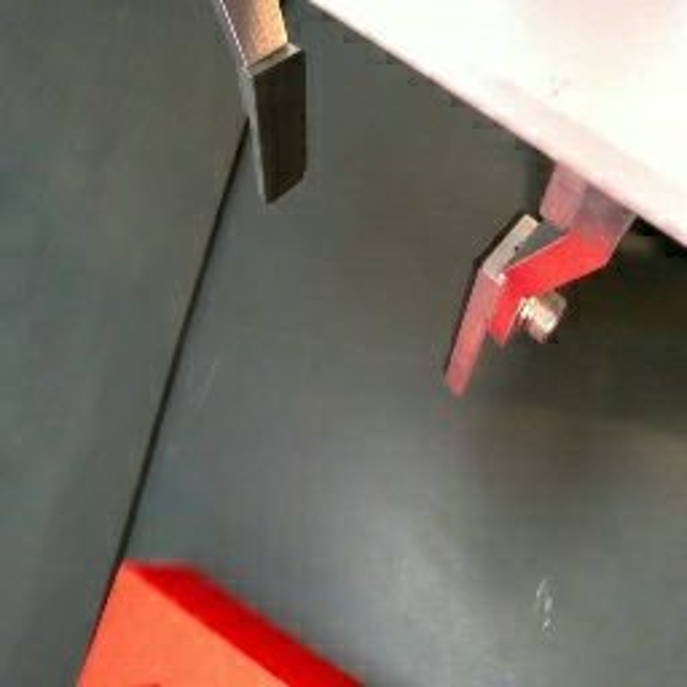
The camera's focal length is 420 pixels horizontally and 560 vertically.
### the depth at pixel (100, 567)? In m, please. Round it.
0.25 m.

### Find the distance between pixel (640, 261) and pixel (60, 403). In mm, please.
319 mm.

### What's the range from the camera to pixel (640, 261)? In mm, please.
205 mm.

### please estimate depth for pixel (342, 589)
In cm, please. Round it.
21 cm.

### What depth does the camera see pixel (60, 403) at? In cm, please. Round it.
24 cm.

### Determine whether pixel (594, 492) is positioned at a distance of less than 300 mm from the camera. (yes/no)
Yes.

